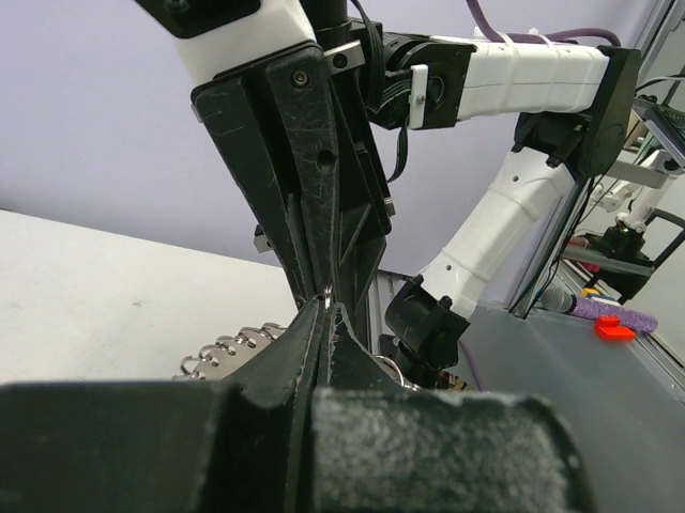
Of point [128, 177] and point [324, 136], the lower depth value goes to point [324, 136].
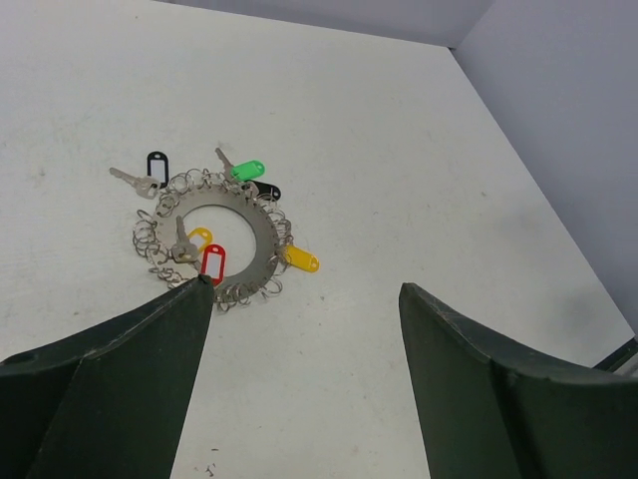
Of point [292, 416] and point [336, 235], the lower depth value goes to point [292, 416].
